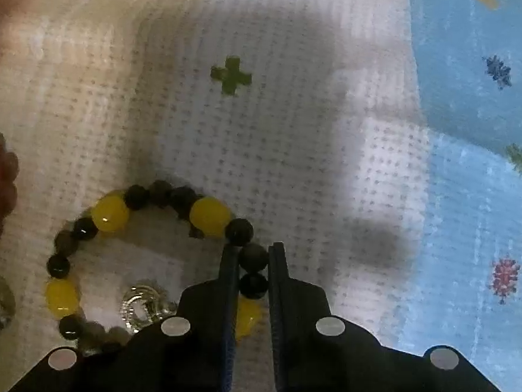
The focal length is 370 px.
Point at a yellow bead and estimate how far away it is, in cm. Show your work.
Location: (211, 217)
Edges: (191, 207), (227, 225)
Size in pixels = √((227 - 191)² + (225 - 207)²) = 40 px
Physical size ≈ 1.4 cm
Depth = focal length × physical size / size in pixels = 370 × 1.4 / 40 = 12.9 cm
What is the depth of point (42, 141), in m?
0.132
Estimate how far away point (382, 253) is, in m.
0.133
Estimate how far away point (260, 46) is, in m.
0.151
